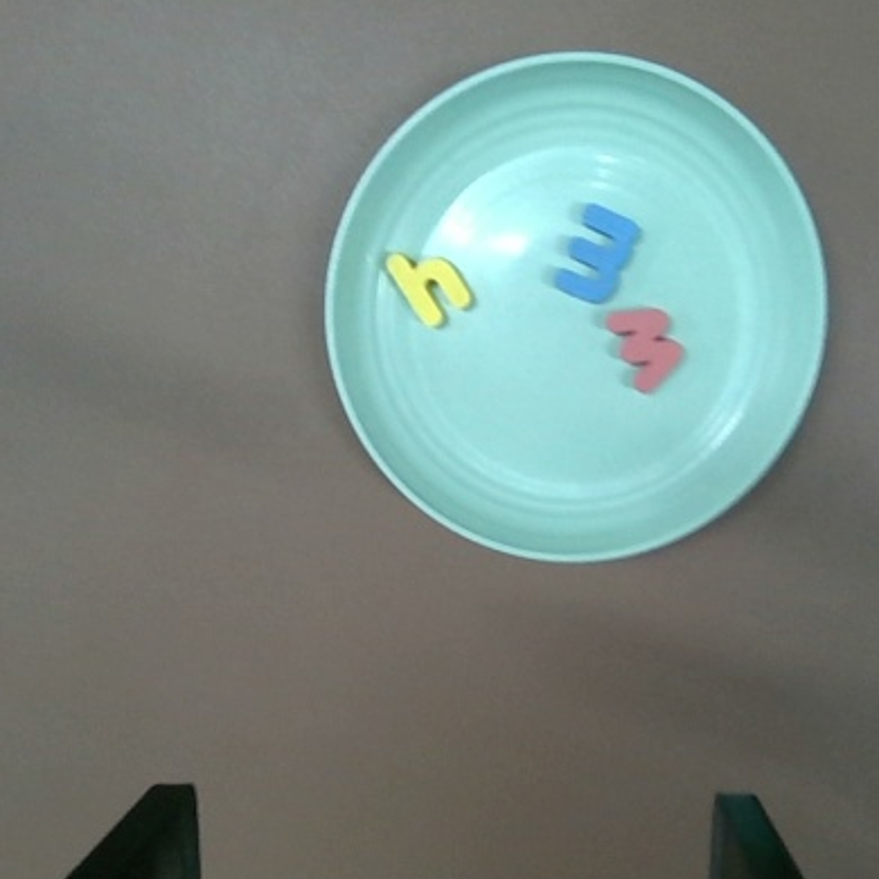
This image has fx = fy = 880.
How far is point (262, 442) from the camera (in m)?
0.398
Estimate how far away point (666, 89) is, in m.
0.329
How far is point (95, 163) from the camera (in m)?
0.375
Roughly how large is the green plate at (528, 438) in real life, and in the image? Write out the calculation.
True size ≈ 19.8 cm
Opposite edges: (576, 52), (576, 562)
Size in pixels = 562 − 52 = 510 px
